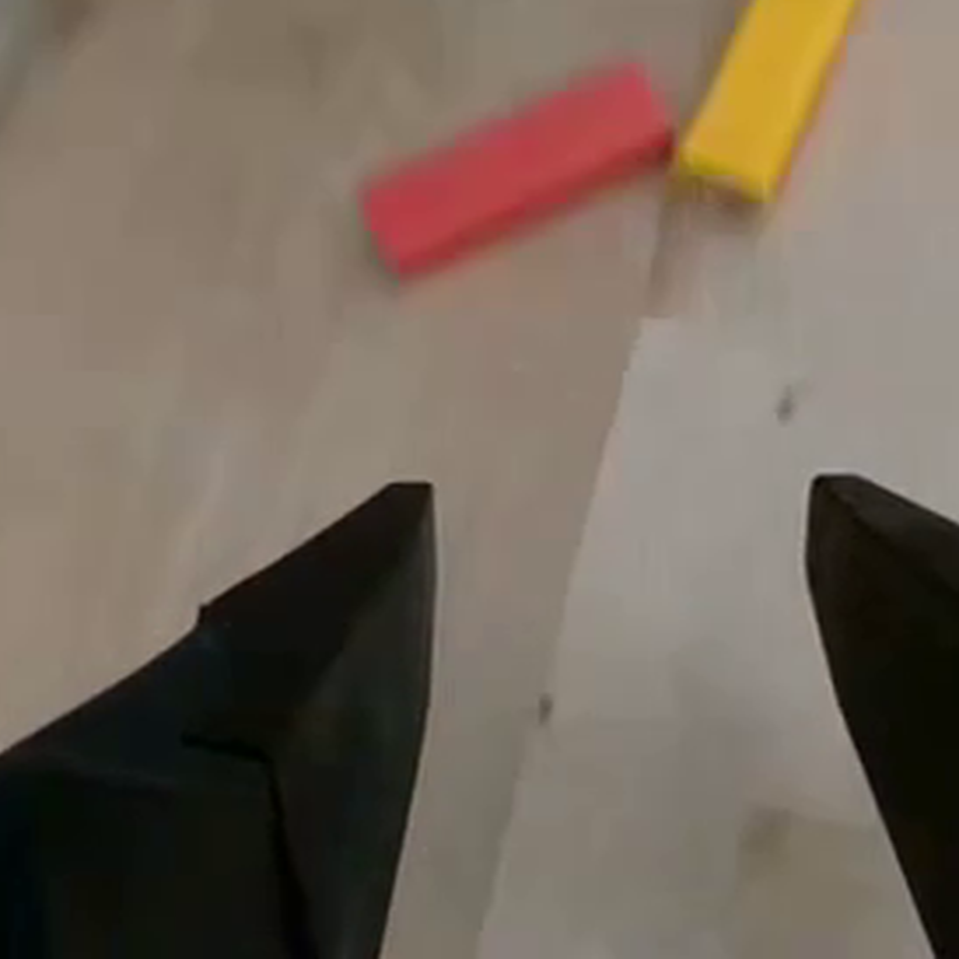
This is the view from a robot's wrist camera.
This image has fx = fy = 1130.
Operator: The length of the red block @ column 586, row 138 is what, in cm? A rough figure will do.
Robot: 8 cm
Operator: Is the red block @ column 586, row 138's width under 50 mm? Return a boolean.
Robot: true
